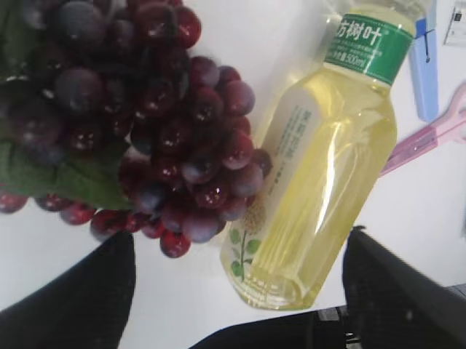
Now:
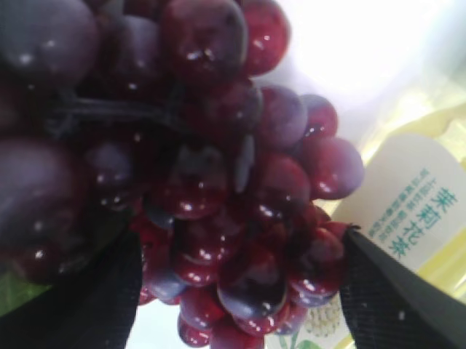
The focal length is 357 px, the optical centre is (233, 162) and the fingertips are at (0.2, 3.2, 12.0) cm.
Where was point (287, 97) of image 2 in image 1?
[205, 59]
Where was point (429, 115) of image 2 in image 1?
[301, 79]
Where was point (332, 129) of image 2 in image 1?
[234, 78]
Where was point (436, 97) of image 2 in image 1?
[307, 71]
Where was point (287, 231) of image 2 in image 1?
[218, 135]
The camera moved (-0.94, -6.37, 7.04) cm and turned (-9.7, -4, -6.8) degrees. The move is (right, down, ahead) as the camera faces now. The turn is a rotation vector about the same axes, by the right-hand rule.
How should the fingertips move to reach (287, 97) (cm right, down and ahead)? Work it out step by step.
Match in image 1: (205, 59)
Lens distortion: small
Without the rotation = (205, 59) rotated by (9.7, 4, 6.8) degrees = (246, -11)
Disparity in y = -11 - 97 = -108 px
Pixels from centre = -11 - 162 = -173 px
Depth = (focal length · move down - pixels from centre · move ahead) / disparity = (357 · (-6.37) - (-173) · 7.04) / (-108) = (-2274.09 - (-1217.92)) / (-108) = -1056.17 / (-108) = 9.8 cm
Right of the camera = (x - centre x) · depth / focal length = (287 - 233) · 9.8 / 357 = 1.5 cm
Down from the camera = (y - centre y) · depth / focal length = (97 - 162) · 9.8 / 357 = -1.8 cm
Offset = (right, down, depth) - fingertips = (1.5, -1.8, 9.8) - (0.2, 3.2, 12.0) = (1.3, -5.0, -2.2) cm
Between the fingers? no
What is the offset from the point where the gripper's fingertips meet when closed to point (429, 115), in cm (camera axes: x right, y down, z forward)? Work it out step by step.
Match in image 1: (301, 79)
Lens distortion: small
Without the rotation = (301, 79) rotated by (9.7, 4, 6.8) degrees = (346, 21)
Disparity in y = 21 - 115 = -94 px
Pixels from centre = 21 - 162 = -141 px
Depth = (focal length · move down - pixels from centre · move ahead) / disparity = (357 · (-6.37) - (-141) · 7.04) / (-94) = (-2274.09 - (-992.64)) / (-94) = -1281.45 / (-94) = 13.6 cm
Right of the camera = (x - centre x) · depth / focal length = (429 - 233) · 13.6 / 357 = 7.5 cm
Down from the camera = (y - centre y) · depth / focal length = (115 - 162) · 13.6 / 357 = -1.8 cm
Offset = (right, down, depth) - fingertips = (7.5, -1.8, 13.6) - (0.2, 3.2, 12.0) = (7.3, -5.0, 1.6) cm
Between the fingers? no
